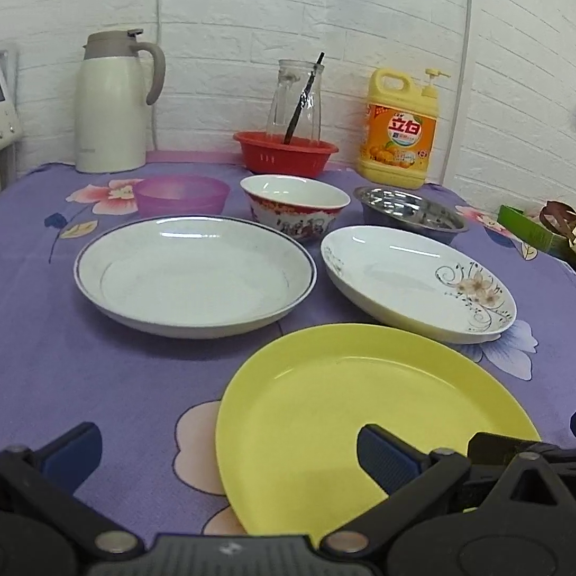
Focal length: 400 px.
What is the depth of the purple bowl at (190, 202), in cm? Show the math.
True size ~ 9.0 cm
Edges: (134, 197), (228, 193)
Apparent size = sqrt((228 - 134)**2 + (197 - 193)**2) = 94 px
Depth = focal length * true size / apparent size = 400 * 9.0 / 94 = 38.3 cm
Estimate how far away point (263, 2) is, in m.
0.553
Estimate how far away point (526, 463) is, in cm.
7.5
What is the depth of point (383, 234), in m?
0.360
